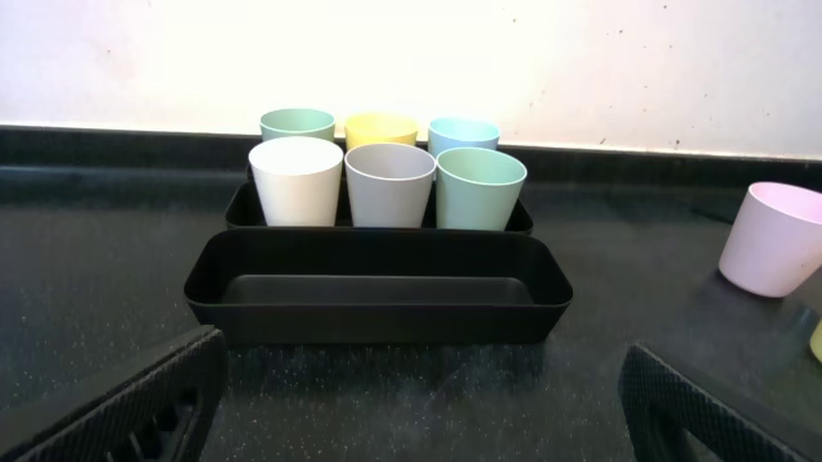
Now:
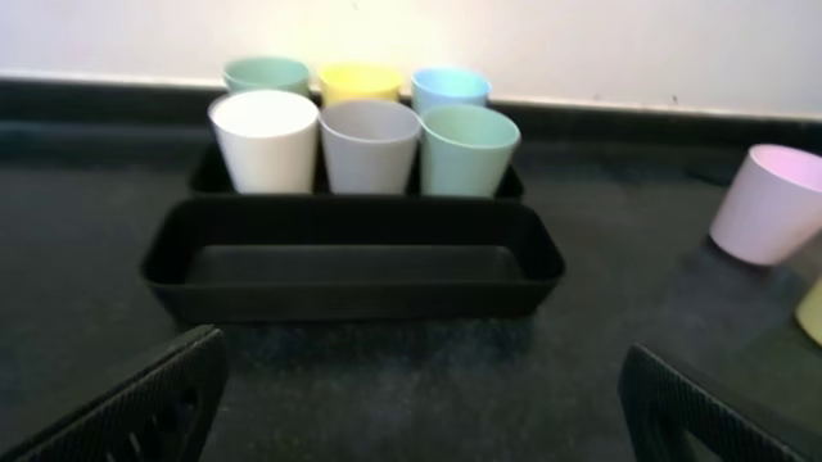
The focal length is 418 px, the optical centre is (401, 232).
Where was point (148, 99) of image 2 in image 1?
[189, 146]
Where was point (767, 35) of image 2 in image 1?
[760, 83]
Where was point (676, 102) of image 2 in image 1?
[679, 145]
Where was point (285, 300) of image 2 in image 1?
[312, 321]
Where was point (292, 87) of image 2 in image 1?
[319, 134]
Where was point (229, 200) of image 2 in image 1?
[261, 230]
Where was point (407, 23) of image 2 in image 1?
[423, 77]
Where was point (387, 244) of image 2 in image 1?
[405, 275]
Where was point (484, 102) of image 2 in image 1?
[495, 145]
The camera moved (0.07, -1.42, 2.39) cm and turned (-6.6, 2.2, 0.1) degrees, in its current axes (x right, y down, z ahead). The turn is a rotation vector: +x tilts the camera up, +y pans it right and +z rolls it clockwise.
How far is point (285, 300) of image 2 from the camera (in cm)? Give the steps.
Match in image 1: (312, 321)
Lens distortion: small
With the camera's turn undone = (312, 321) rotated by (6.6, -2.2, -0.1) degrees = (297, 272)
Disparity in y = 272 - 300 = -28 px
Pixels from centre = 272 - 232 = 40 px
Depth = (focal length * move down - pixels from centre * move ahead) / disparity = (418 * (-1.42) - 40 * 2.39) / (-28) = (-593.56 - 95.6) / (-28) = -689.16 / (-28) = 24.6 cm
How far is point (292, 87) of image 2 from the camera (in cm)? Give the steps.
Match in image 1: (319, 134)
Lens distortion: small
With the camera's turn undone = (319, 134) rotated by (6.6, -2.2, -0.1) degrees = (299, 81)
Disparity in x = 299 - 292 = 7 px, too small to triangulate
Estimated depth ≈ 37.9 cm
